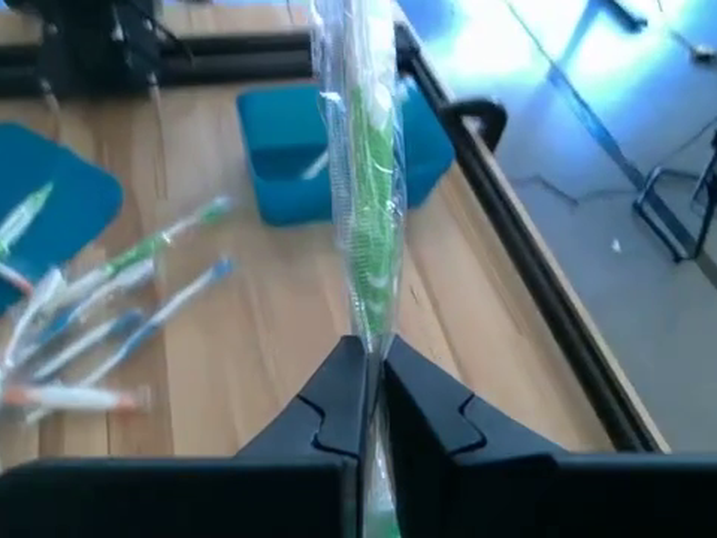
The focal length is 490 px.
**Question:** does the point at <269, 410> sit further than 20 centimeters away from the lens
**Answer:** yep

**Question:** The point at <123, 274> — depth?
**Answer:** From the lens, the point at <123, 274> is about 38.4 centimeters away.

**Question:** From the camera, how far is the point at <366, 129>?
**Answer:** The point at <366, 129> is at a depth of 10.8 centimeters.

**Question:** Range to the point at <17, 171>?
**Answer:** The distance between the lens and the point at <17, 171> is 43.8 centimeters.

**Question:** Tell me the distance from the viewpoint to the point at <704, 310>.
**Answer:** The depth at the point at <704, 310> is 163.2 centimeters.

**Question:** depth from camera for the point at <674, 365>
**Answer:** The depth of the point at <674, 365> is 149.0 centimeters.

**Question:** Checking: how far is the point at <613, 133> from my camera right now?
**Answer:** Looking through the camera, the point at <613, 133> is about 211.0 centimeters away.

